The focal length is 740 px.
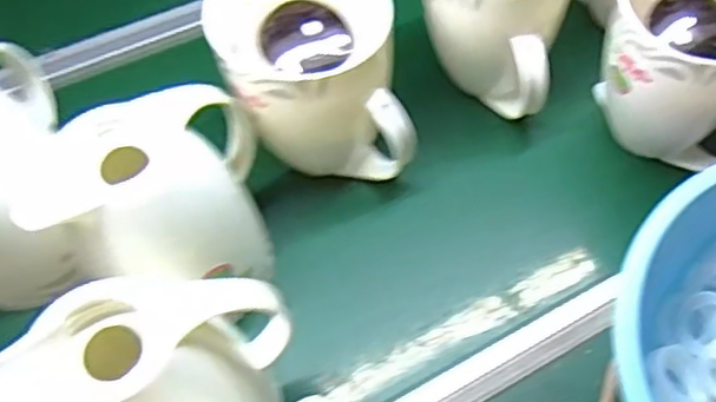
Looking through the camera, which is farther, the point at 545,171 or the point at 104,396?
the point at 545,171

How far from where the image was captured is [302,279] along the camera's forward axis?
742 mm

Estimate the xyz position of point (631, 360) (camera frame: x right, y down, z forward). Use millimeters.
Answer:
(198, 116, 511)

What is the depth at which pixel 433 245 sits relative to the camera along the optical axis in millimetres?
767

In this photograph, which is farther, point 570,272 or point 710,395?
point 570,272

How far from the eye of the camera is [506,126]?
808mm

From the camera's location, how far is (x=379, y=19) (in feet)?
2.234

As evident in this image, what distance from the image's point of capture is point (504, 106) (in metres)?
0.797

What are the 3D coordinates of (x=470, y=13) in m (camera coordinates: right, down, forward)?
(0.106, -0.175, 0.698)

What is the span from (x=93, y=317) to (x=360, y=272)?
0.928 feet

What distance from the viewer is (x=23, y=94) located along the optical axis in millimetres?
743

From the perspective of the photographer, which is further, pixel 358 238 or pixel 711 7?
pixel 358 238

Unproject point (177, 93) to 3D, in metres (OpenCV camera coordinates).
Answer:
(-0.139, -0.085, 0.643)

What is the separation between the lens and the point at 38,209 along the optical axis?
1.904ft

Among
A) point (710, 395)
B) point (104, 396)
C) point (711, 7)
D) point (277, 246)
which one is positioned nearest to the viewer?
point (104, 396)

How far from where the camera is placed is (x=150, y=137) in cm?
62.5

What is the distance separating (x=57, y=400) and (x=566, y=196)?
0.501 meters

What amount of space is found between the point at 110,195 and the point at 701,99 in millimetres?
501

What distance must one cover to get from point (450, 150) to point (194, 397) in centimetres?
39.3

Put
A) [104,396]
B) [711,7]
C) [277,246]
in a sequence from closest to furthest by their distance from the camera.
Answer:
[104,396] → [711,7] → [277,246]

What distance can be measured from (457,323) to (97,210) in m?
0.318

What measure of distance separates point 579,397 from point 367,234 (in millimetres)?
269

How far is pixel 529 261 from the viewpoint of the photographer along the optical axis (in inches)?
29.71
